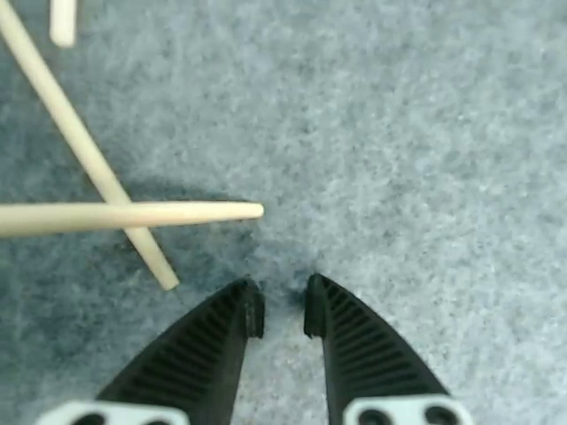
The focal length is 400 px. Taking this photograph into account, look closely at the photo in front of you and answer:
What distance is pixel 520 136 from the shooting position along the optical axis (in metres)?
0.117

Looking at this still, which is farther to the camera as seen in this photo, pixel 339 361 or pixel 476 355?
pixel 476 355

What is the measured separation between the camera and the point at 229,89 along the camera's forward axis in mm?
110

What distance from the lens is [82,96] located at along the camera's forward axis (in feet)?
0.353

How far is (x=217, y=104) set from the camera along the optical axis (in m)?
0.111

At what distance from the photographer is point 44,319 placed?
0.368 feet

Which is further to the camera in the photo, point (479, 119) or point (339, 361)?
point (479, 119)

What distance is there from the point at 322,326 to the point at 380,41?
81 mm

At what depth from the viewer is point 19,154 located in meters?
0.107

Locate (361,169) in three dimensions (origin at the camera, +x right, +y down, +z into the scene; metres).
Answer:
(0.020, -0.012, 0.115)

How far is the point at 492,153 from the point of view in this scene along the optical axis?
4.59 inches

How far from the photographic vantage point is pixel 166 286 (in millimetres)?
112

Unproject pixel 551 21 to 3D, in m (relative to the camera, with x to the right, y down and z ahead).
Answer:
(0.075, -0.055, 0.115)

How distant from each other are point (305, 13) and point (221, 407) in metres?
0.101

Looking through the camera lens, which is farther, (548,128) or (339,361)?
(548,128)

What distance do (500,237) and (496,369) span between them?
0.041 m

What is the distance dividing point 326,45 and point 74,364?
11.4cm

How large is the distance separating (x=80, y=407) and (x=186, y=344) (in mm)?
23

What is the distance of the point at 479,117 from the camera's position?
11.5 centimetres

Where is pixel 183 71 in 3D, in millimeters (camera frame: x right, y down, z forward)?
(-30, -39, 109)

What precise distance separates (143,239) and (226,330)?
0.035m
